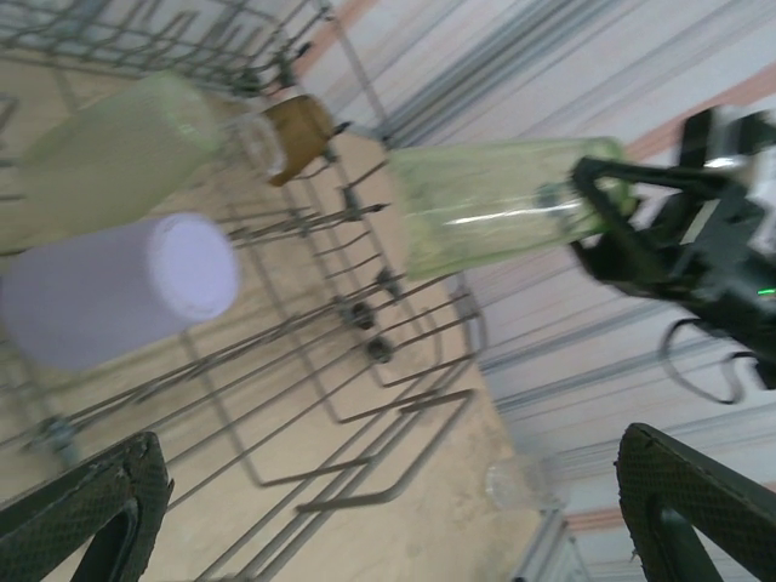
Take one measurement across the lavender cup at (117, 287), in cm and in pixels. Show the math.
Real size ≈ 7.0 cm
Endpoints: (102, 231), (134, 349)
Size in the image = √((134 − 102)² + (349 − 231)²) = 122 px
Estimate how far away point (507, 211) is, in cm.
27.4
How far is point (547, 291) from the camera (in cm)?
80.4
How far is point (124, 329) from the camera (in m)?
0.256
